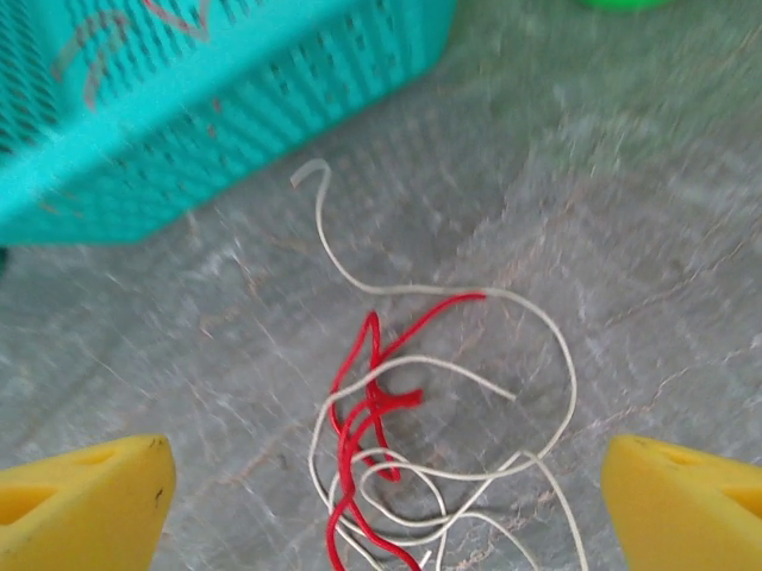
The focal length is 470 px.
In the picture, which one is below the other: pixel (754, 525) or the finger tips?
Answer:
Pixel (754, 525).
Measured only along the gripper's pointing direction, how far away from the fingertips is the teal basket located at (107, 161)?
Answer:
0.065 meters.
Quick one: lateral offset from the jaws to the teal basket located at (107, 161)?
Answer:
Left 0.080 meters.
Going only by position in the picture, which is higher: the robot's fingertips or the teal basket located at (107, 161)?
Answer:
The teal basket located at (107, 161).
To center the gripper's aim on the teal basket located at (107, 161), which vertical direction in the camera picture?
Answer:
Up.
